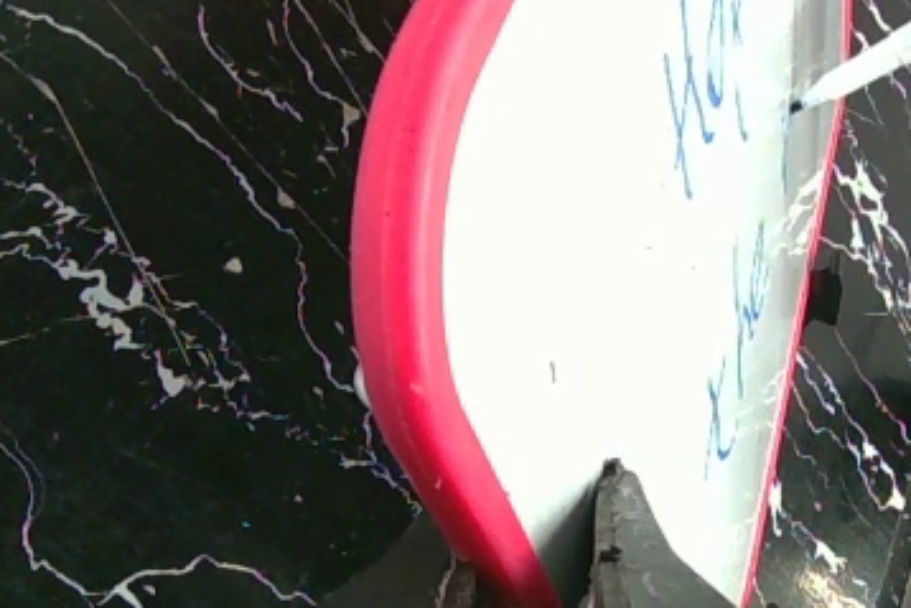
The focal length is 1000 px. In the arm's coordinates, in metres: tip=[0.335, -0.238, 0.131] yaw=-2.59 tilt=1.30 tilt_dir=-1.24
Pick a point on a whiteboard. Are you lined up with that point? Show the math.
Whiteboard: at (589, 194)
Where the gripper would land if lowered vertically: (207, 581)
Offset right in the picture ≈ -0.021 m (measured in the arm's xy plane; from this camera angle, the point appears right of the landing spot)
Offset up in the picture ≈ 0.028 m
Picture right, in the arm's axes = (cos(yaw), sin(yaw)) = (cos(-2.59), sin(-2.59)) = (-0.852, -0.524)
Picture up, in the arm's axes = (-sin(yaw), cos(yaw)) = (0.524, -0.852)
Move = offset right × picture right + offset up × picture up = -0.021 × (-0.852, -0.524) + 0.028 × (0.524, -0.852) = (0.033, -0.013) m
Goal = tip + move = (0.335, -0.238) + (0.033, -0.013) = (0.368, -0.251) m
Length of the move = √(0.033² + (-0.013)²) = 0.035 m
Lined up (within 0.02 m)? 0.035 ≥ 0.02, so no
